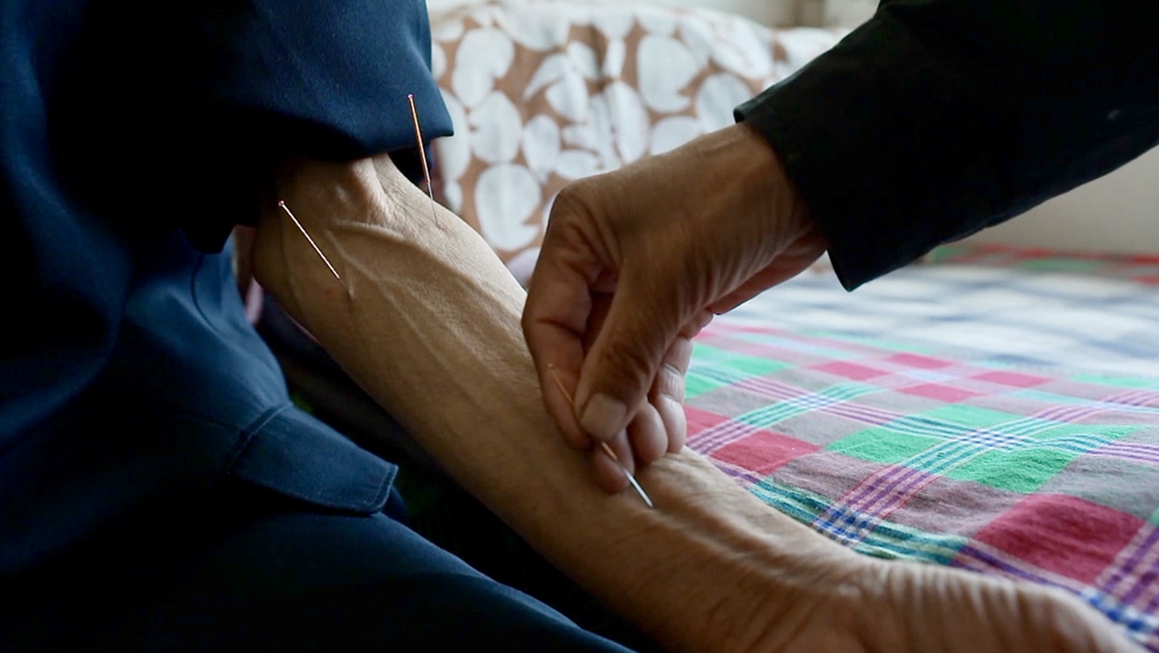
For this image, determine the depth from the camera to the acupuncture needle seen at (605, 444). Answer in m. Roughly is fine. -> approximately 0.46 metres
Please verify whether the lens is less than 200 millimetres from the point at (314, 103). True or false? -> false
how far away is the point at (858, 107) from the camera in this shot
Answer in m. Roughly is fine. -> approximately 0.41 metres
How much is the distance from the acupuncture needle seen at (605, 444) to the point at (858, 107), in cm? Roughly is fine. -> approximately 15 centimetres
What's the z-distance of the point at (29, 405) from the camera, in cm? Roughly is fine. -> approximately 44 centimetres
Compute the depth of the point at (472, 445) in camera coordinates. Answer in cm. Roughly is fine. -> approximately 49 centimetres
